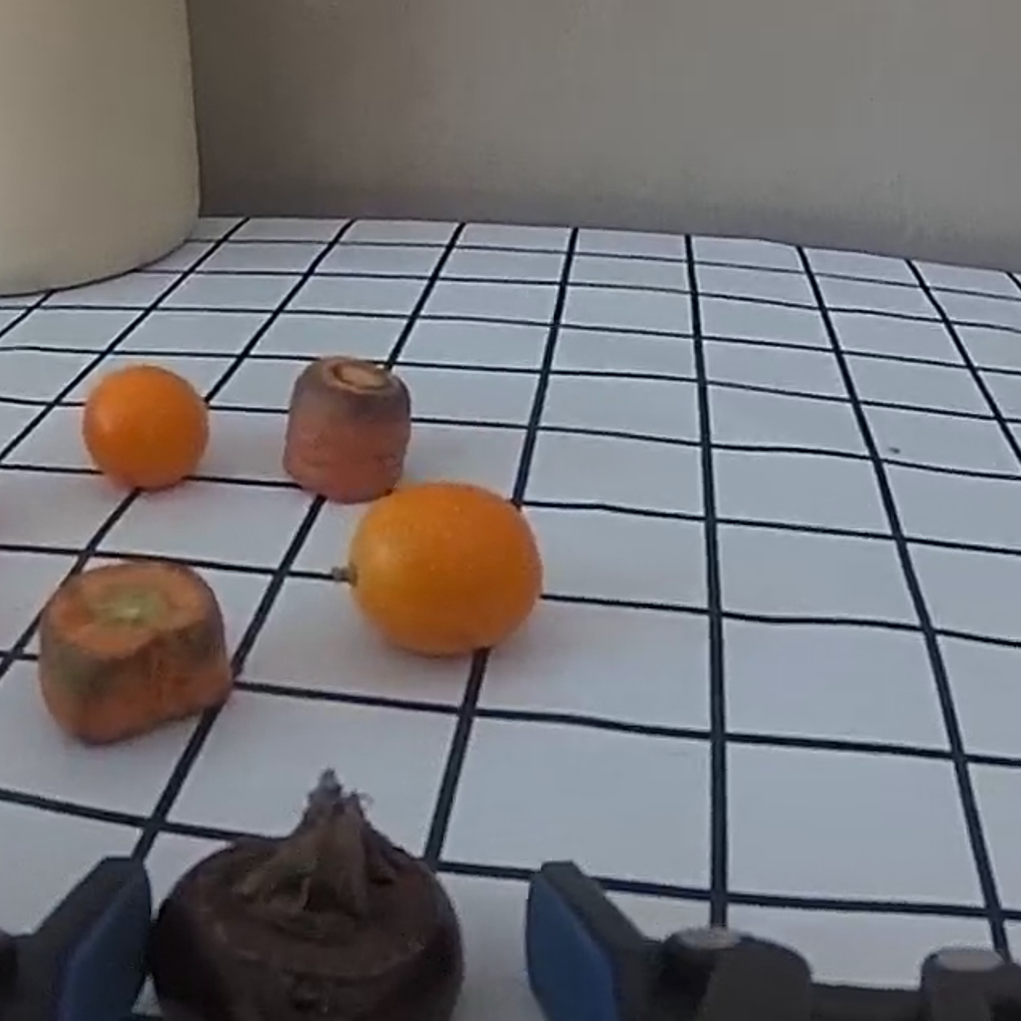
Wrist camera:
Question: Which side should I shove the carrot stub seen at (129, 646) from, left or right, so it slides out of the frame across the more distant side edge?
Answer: Left.

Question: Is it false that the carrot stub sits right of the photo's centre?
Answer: Yes.

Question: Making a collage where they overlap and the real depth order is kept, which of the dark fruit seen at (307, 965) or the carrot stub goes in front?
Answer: The dark fruit.

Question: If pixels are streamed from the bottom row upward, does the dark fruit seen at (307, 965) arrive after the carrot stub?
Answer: No.

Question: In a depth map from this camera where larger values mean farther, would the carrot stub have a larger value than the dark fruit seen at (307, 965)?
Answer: Yes.

